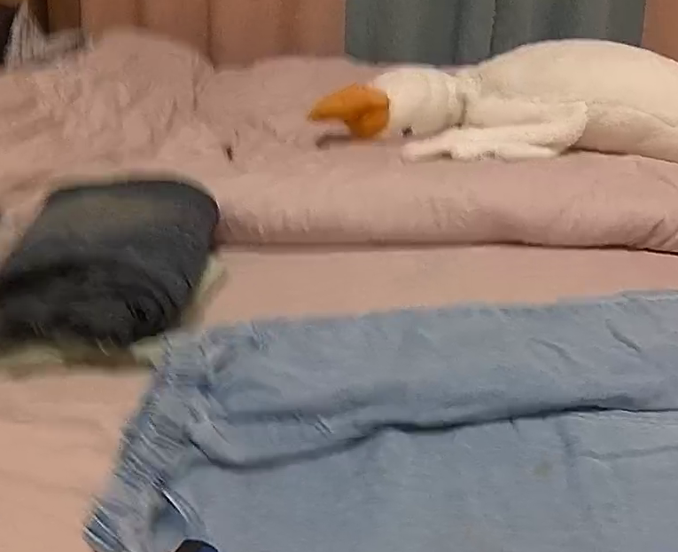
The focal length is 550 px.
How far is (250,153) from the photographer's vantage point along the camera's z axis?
785 mm

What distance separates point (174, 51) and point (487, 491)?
1.146m

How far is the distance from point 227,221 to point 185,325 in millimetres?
158

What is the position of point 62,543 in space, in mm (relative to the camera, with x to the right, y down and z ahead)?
(-194, 160, 299)

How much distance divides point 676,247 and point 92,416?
0.639 m

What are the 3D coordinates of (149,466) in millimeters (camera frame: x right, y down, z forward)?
(-131, 118, 333)

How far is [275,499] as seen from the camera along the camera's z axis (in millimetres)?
318

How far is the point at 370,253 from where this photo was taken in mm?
605

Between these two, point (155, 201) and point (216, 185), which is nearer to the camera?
point (155, 201)

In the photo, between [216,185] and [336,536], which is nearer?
[336,536]

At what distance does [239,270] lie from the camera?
0.599 metres

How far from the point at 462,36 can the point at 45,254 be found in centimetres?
104.2

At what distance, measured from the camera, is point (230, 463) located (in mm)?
345

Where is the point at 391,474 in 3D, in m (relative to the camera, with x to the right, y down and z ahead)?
(0.031, 0.124, 0.327)

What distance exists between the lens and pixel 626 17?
109.0 centimetres

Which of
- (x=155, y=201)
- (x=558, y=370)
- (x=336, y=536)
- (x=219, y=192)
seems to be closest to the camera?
(x=336, y=536)

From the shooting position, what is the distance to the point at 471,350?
424mm

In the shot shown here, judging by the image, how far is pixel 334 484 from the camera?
0.323 metres

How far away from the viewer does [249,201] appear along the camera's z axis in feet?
2.016

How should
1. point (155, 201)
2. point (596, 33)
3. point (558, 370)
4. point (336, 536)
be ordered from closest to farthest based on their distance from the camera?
point (336, 536)
point (558, 370)
point (155, 201)
point (596, 33)

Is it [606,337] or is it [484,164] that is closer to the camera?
[606,337]

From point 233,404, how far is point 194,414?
30 millimetres

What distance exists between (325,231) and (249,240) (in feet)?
0.297
